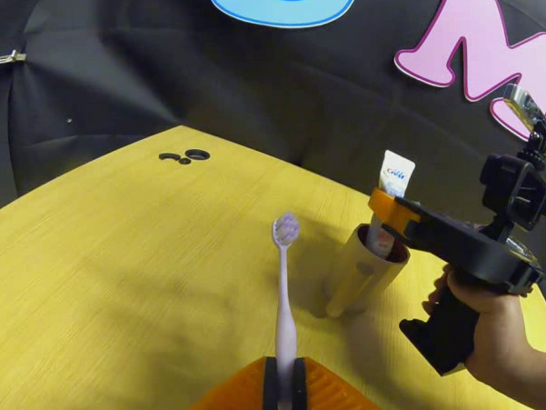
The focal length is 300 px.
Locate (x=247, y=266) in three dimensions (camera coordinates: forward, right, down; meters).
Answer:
(0.353, -0.032, 0.087)

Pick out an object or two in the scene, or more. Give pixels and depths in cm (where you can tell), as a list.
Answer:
- toothbrush (285, 300)
- toothpaste (392, 191)
- desk (72, 311): 21.9 cm
- cup (365, 273): 26.4 cm

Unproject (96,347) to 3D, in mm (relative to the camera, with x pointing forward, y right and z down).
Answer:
(198, -163, 139)

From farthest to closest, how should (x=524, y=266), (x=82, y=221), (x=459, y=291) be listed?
(x=82, y=221) > (x=459, y=291) > (x=524, y=266)

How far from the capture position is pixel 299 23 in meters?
0.439

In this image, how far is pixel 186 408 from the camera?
177mm

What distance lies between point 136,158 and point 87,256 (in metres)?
0.283

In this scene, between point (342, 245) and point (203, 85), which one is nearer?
point (342, 245)

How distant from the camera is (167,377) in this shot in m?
0.198

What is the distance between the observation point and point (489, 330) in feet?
0.459

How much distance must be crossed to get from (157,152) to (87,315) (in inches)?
16.13

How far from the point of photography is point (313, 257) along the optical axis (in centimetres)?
40.8

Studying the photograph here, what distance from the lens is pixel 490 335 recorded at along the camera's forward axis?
0.138 m

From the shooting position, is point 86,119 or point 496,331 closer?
point 496,331

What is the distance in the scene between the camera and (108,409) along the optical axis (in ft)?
0.493

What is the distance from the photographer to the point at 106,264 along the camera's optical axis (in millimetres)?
286

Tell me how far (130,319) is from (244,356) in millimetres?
120

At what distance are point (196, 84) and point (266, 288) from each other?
51.5cm
